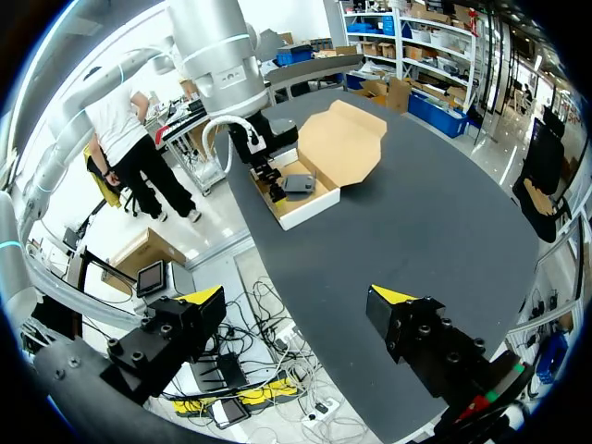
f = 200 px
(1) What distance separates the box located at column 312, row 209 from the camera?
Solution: Estimated at 16.0in.
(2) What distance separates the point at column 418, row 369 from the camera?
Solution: Estimated at 1.9in.
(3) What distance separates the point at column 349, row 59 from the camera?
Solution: Estimated at 67.0in.
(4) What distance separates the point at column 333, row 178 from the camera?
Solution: Estimated at 16.5in.
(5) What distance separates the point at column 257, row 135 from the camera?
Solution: Estimated at 10.4in.
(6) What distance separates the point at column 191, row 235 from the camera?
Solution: Estimated at 57.3in.
